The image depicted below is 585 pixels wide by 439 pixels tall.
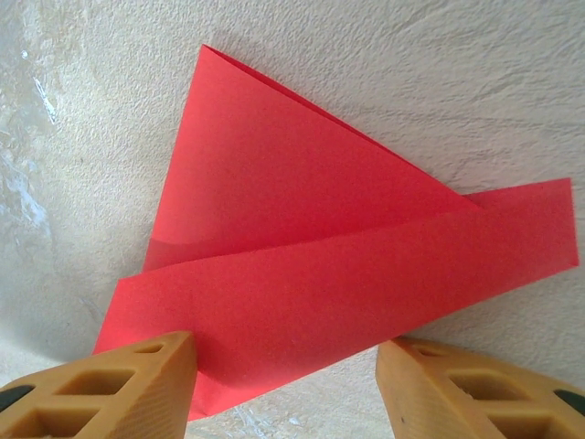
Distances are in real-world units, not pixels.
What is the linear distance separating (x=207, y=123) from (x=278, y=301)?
44mm

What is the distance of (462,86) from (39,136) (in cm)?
11.4

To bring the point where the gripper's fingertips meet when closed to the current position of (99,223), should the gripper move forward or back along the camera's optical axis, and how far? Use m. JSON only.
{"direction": "forward", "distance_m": 0.019}

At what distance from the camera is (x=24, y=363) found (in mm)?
184

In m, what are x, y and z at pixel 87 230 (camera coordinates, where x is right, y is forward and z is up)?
(-0.066, 0.117, -0.004)

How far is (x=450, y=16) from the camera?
0.06 meters

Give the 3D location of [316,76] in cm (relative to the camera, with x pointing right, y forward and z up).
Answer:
(0.5, 6.9, 2.7)

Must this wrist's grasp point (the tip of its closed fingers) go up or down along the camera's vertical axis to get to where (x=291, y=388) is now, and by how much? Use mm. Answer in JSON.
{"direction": "down", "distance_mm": 19}

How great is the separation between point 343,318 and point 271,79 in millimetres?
53

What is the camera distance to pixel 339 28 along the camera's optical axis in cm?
6.4

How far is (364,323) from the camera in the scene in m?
0.08

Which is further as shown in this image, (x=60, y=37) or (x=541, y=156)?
(x=60, y=37)

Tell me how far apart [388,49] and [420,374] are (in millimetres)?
62

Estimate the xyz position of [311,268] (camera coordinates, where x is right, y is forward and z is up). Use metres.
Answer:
(0.005, 0.080, -0.011)

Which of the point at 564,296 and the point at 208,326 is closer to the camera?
the point at 564,296

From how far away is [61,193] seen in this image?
11.4cm

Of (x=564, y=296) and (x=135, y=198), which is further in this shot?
(x=135, y=198)

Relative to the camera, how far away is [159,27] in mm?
77

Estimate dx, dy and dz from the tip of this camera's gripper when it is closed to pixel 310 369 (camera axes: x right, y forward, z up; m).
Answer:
(0.004, -0.007, -0.003)

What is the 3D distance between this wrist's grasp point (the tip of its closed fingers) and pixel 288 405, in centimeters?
3.3

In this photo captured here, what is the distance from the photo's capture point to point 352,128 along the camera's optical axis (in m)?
0.07

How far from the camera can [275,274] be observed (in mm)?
83

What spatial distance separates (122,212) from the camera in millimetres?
107

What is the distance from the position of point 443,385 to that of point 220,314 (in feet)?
0.17

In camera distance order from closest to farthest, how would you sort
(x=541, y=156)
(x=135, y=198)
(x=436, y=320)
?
(x=541, y=156) < (x=436, y=320) < (x=135, y=198)

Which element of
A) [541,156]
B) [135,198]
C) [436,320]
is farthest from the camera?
[135,198]

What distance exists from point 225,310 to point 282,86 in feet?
0.18
